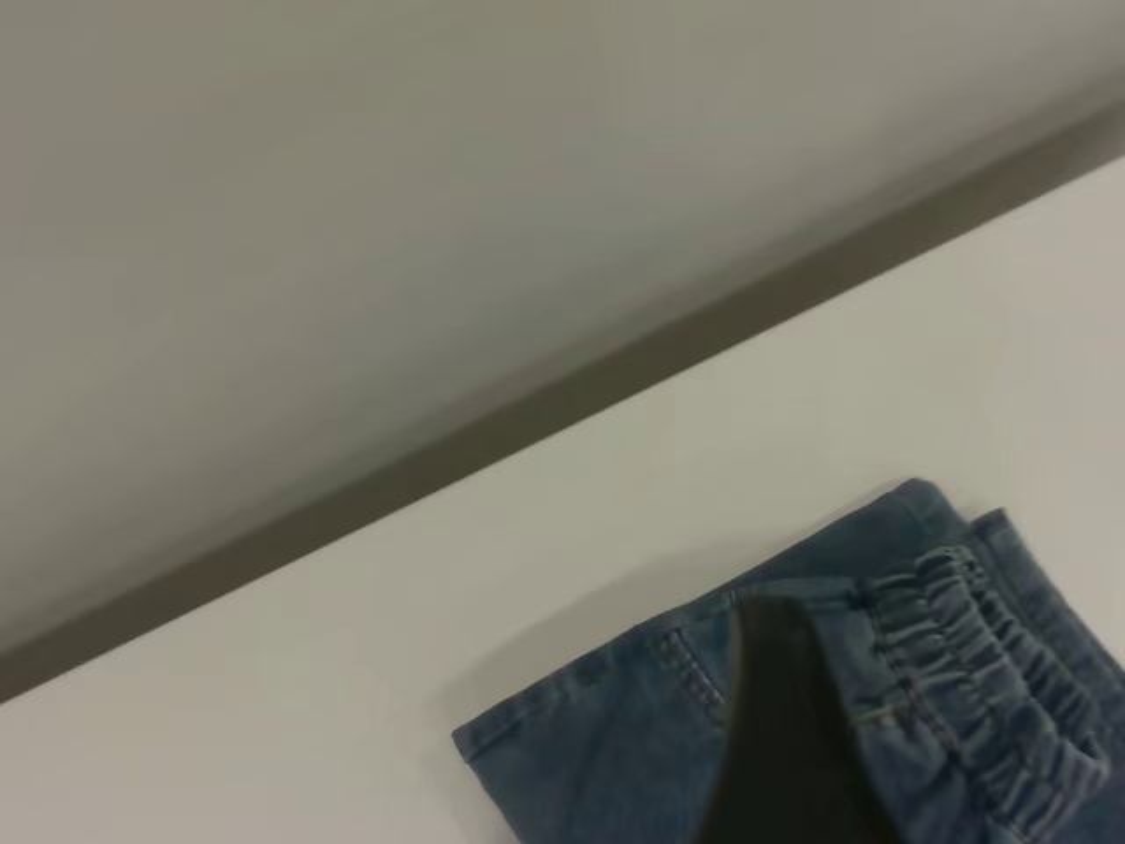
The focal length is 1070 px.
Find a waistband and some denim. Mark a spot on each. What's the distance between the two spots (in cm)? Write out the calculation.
Waistband: at (1013, 720), depth ≈ 47.1 cm
Denim: at (981, 698), depth ≈ 47.6 cm
Difference in the image plane ≈ 1.4 cm
Depth difference = 47.6 - 47.1 = 0.5 cm
Distance = √(difference in the image plane² + depth difference²) = √(1.4² + 0.5²) = 1.5 cm
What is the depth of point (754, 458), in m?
0.55
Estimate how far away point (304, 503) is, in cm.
63.2
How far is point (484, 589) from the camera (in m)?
0.54
